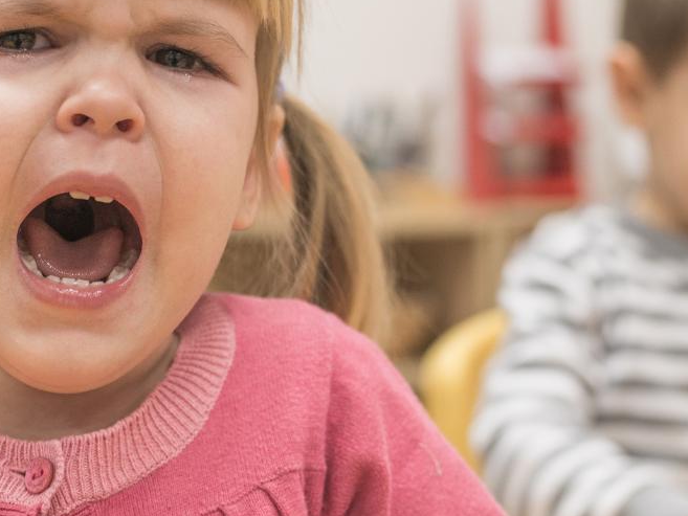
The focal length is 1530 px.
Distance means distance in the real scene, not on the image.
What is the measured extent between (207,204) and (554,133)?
245cm

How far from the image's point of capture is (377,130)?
3057mm

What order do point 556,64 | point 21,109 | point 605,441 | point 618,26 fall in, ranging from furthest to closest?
point 556,64
point 618,26
point 605,441
point 21,109

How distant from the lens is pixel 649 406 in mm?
1367

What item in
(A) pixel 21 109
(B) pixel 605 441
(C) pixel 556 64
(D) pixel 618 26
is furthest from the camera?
(C) pixel 556 64

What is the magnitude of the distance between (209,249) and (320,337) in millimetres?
98

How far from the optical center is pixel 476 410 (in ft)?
4.19

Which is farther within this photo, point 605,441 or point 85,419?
point 605,441

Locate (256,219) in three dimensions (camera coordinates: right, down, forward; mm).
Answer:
(-46, -20, 798)

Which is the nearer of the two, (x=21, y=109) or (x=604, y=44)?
(x=21, y=109)

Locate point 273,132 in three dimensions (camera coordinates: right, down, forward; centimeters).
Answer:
(-4, -6, 78)

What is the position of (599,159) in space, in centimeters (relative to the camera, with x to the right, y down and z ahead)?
(56, -21, 333)

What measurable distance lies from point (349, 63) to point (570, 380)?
1.93 meters

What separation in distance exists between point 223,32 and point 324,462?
20 cm

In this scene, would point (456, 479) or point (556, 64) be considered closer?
point (456, 479)

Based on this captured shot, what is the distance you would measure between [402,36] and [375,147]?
0.29 meters

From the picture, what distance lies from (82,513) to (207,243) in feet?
0.43

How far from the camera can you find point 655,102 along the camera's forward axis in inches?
57.2

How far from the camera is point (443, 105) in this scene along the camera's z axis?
323 cm

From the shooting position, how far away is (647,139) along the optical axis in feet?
4.87

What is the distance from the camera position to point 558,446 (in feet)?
3.80

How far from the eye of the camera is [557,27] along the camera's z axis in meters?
3.20

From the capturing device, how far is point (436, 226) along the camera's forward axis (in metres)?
2.83
